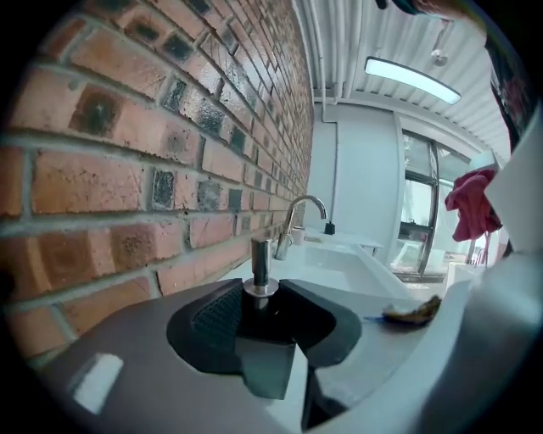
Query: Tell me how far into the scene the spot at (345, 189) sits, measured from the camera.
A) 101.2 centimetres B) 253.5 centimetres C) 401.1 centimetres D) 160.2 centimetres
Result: D) 160.2 centimetres
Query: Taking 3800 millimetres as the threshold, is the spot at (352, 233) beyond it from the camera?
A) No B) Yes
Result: A) No
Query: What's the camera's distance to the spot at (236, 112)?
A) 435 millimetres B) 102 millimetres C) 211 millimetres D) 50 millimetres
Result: C) 211 millimetres
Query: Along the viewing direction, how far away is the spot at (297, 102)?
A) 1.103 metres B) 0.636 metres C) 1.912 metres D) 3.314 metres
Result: B) 0.636 metres
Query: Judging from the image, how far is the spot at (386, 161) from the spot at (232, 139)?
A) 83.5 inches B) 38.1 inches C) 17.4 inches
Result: A) 83.5 inches
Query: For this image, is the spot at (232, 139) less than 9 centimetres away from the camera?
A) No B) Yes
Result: A) No
